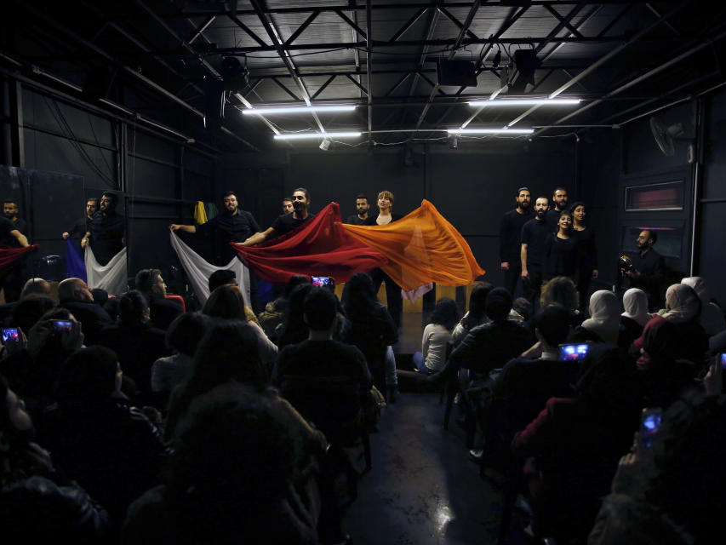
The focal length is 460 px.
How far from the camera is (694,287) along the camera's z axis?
11.1ft

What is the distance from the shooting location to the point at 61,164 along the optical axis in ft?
19.5

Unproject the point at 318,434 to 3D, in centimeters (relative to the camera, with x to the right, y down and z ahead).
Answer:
(-15, 54, 152)

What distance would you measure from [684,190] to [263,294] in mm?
6059

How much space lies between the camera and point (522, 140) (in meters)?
10.2

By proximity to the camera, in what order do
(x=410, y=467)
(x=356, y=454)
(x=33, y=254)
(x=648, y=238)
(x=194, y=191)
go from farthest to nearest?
1. (x=194, y=191)
2. (x=648, y=238)
3. (x=33, y=254)
4. (x=410, y=467)
5. (x=356, y=454)

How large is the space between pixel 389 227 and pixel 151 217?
210 inches

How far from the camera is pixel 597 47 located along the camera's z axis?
651 centimetres

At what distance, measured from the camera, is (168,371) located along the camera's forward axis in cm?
228

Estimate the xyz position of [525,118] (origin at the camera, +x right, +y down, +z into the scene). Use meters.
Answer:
(3.71, -3.50, 10.30)

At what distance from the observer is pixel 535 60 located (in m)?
5.18

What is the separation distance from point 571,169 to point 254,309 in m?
8.36

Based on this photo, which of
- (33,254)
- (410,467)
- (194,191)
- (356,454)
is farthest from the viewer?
(194,191)

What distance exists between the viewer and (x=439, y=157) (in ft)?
35.5

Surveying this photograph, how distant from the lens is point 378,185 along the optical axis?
10986mm

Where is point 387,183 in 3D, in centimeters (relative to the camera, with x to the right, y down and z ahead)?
(60, -213, 1096)

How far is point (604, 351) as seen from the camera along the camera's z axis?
6.15ft

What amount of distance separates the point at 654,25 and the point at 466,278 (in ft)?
10.1

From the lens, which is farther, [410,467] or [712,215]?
[712,215]

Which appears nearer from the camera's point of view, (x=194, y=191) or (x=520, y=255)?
(x=520, y=255)

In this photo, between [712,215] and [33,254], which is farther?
[712,215]

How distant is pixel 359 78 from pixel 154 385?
6560 mm

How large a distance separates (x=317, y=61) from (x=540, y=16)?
319 centimetres
